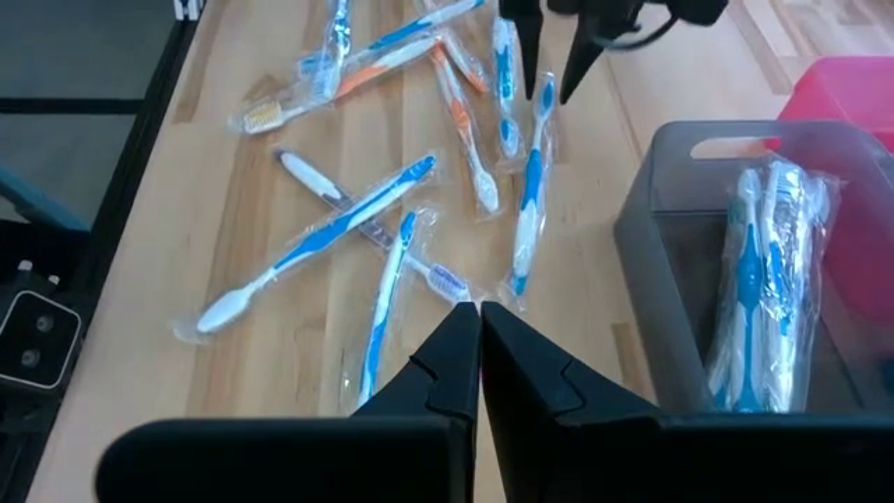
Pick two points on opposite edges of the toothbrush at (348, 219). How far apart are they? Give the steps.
Physical span ≈ 18.7 cm
Edges: (197, 330), (434, 157)
Span in the image = √((434 - 197)² + (330 - 157)²) = 293 px
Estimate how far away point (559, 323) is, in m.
0.283
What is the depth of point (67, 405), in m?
0.245
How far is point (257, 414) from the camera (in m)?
0.249
